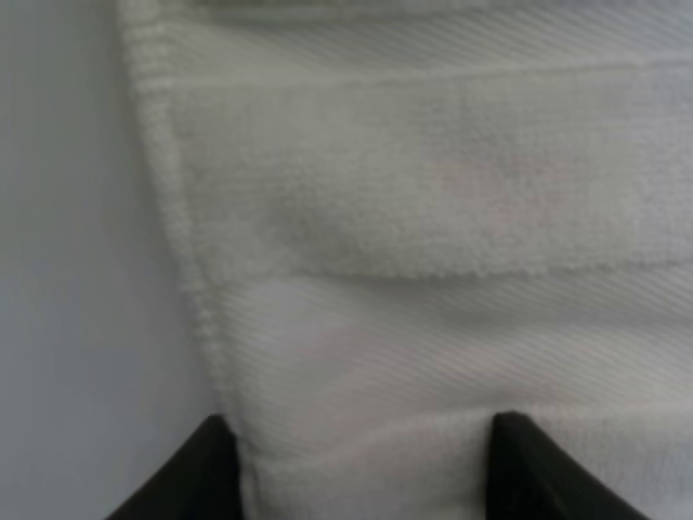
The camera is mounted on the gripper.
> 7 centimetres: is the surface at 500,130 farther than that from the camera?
Yes
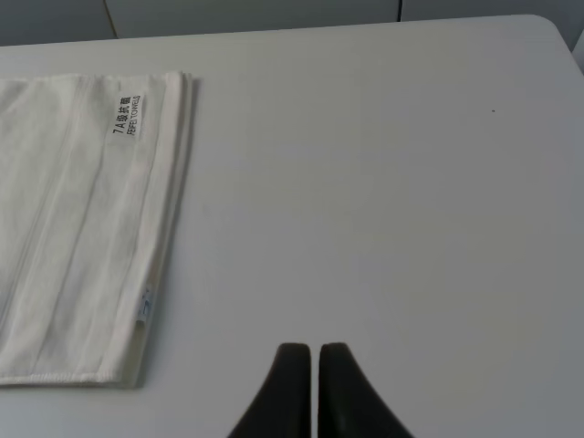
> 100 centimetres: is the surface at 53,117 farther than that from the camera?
No
